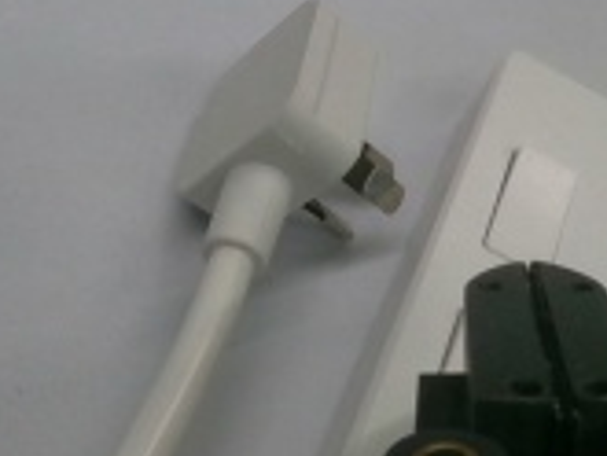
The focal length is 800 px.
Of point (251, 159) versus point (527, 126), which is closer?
point (251, 159)

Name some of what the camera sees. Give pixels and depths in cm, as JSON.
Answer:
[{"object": "loose plug", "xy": [281, 112], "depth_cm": 13.3}]

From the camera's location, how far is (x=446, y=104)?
20.0cm

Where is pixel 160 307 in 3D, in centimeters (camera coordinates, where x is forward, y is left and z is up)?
(14.4, 2.4, -1.4)

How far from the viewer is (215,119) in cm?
15.7

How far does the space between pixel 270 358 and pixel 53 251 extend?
0.134 ft

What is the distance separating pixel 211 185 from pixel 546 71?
0.08m

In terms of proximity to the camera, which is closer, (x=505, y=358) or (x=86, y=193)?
(x=505, y=358)

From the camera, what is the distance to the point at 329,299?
155 mm

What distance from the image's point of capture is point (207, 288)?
0.12 metres

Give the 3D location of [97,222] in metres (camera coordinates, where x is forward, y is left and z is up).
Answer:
(0.152, 0.036, 0.001)

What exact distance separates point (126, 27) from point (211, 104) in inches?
1.36

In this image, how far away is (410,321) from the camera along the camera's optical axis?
0.12 metres

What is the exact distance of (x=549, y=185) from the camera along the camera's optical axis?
0.503 feet

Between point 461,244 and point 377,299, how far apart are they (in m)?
0.03

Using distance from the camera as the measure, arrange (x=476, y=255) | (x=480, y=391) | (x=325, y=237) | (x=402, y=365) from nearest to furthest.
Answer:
(x=480, y=391), (x=402, y=365), (x=476, y=255), (x=325, y=237)

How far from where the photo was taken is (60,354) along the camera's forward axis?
5.28 inches

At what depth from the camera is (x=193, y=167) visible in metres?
0.15
